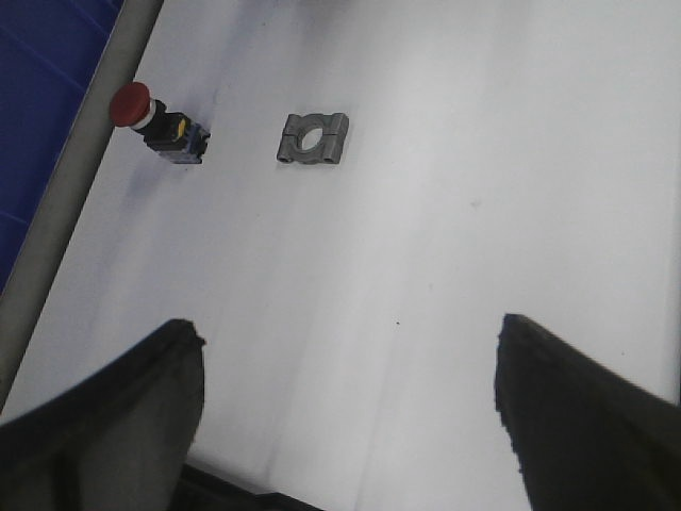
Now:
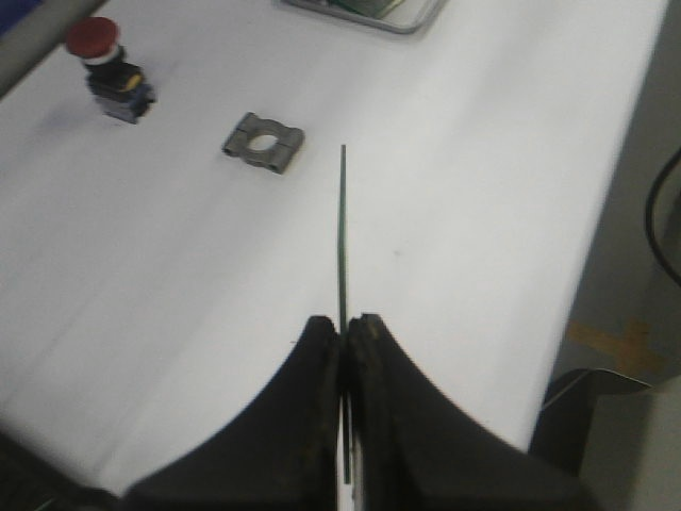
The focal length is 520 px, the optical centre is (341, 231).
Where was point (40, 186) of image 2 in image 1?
[146, 246]
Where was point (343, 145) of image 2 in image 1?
[387, 111]
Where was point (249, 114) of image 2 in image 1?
[291, 116]
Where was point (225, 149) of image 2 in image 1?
[280, 158]
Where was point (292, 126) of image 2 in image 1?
[332, 112]
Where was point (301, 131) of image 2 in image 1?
[343, 114]
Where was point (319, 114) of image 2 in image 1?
[355, 89]
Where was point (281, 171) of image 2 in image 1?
[337, 161]
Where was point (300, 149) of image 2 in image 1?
[348, 132]
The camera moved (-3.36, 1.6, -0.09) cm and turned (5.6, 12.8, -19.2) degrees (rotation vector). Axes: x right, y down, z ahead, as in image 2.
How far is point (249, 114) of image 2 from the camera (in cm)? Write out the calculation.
Same point in image 1: (291, 116)
Lens distortion: small
Without the rotation = (291, 116) rotated by (-5.6, -12.8, 19.2) degrees = (207, 134)
Shift in x = 207 - 249 = -42 px
Pixels from centre = 207 - 341 = -134 px
Depth = (focal length * move right - pixels from centre * move ahead) / shift = (520 * (-3.36) - (-134) * (-0.09)) / (-42) = (-1747.2 - 12.06) / (-42) = -1759.26 / (-42) = 41.9 cm
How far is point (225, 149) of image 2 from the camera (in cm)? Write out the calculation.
Same point in image 1: (280, 158)
Lens distortion: small
Without the rotation = (280, 158) rotated by (-5.6, -12.8, 19.2) degrees = (181, 170)
Shift in x = 181 - 225 = -44 px
Pixels from centre = 181 - 341 = -160 px
Depth = (focal length * move right - pixels from centre * move ahead) / shift = (520 * (-3.36) - (-160) * (-0.09)) / (-44) = (-1747.2 - 14.4) / (-44) = -1761.6 / (-44) = 40.0 cm
